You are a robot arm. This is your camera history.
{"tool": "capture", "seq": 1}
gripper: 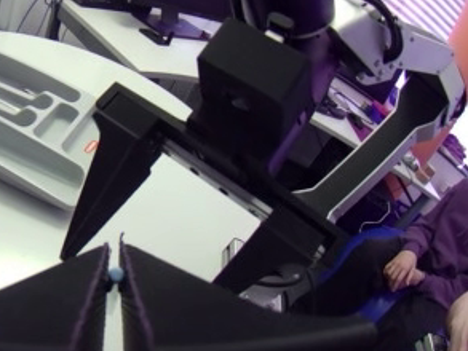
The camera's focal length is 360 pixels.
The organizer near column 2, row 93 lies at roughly 0.548 m from the camera.
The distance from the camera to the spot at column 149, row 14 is 1.400 m.
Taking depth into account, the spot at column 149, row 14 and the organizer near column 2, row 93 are 1.006 m apart.
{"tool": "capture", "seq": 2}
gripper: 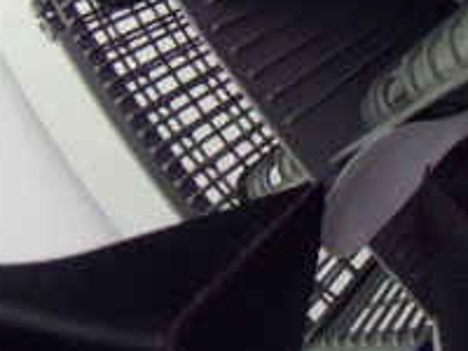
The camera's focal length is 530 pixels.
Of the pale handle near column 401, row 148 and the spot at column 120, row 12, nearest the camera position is the pale handle near column 401, row 148.
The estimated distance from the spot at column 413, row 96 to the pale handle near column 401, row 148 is 0.016 m.
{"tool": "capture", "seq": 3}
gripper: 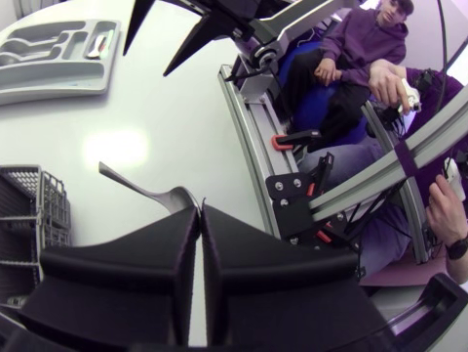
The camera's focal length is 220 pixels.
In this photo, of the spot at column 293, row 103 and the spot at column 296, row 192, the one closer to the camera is the spot at column 296, row 192.
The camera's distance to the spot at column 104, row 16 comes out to 0.458 m.
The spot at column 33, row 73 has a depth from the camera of 0.288 m.
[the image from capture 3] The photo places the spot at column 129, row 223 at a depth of 0.293 m.
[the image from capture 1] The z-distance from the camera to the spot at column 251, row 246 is 0.167 m.
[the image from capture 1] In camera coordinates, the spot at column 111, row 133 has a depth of 0.178 m.
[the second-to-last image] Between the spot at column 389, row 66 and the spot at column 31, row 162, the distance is 0.561 m.
